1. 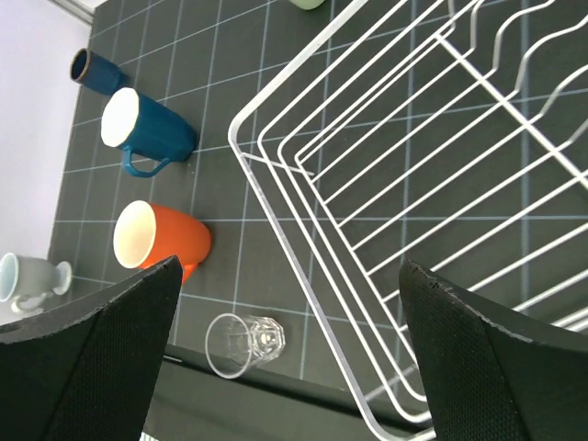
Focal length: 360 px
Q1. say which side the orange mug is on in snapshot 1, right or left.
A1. left

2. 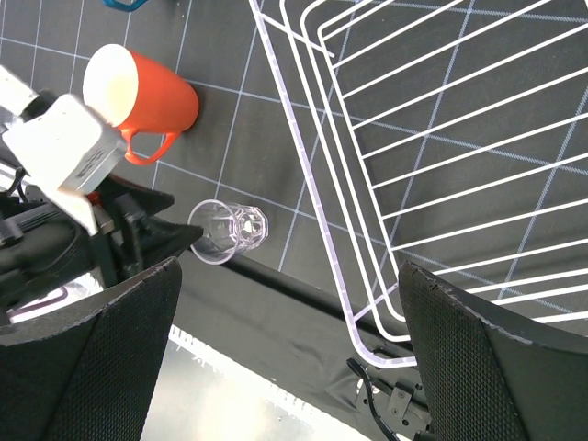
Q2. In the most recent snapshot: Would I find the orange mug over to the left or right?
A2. left

